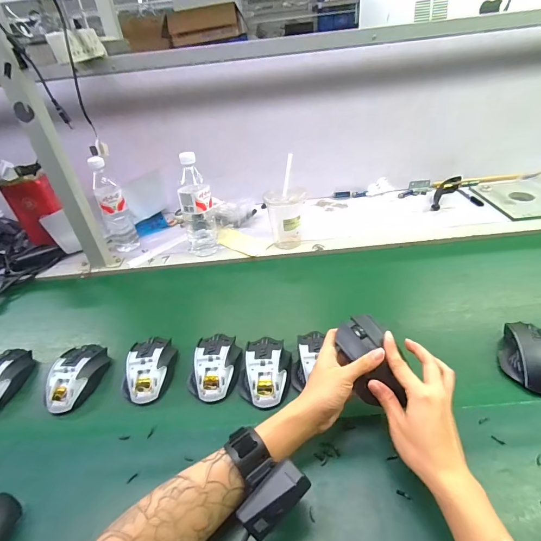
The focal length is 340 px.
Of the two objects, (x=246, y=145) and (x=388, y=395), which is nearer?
(x=388, y=395)

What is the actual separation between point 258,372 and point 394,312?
0.51 meters

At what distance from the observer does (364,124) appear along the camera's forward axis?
911mm

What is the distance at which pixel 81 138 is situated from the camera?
69.9 centimetres

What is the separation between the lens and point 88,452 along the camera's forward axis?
458 millimetres

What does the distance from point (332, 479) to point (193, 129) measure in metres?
0.83

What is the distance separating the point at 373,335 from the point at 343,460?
15.1cm

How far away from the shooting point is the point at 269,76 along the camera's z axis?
0.85 m

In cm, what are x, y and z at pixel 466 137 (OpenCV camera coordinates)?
(51.9, -35.3, 90.1)

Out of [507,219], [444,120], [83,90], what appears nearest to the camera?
[83,90]

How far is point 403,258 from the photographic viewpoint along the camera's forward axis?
0.83m

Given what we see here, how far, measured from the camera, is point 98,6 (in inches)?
34.26

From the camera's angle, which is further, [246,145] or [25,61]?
[246,145]

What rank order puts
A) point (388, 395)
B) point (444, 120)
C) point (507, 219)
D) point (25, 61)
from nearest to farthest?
point (388, 395) < point (25, 61) < point (507, 219) < point (444, 120)

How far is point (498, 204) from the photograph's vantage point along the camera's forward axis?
2.810 ft

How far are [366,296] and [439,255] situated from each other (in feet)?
0.66

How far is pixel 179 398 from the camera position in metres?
0.49

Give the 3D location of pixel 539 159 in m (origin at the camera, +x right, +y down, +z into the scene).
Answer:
(0.732, -0.301, 0.927)

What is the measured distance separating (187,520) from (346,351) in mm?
244

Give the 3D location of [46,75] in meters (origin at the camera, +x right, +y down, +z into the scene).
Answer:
(-0.385, -0.337, 0.587)

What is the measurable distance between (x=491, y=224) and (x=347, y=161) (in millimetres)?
396

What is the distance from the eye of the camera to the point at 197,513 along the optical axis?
32.0 centimetres
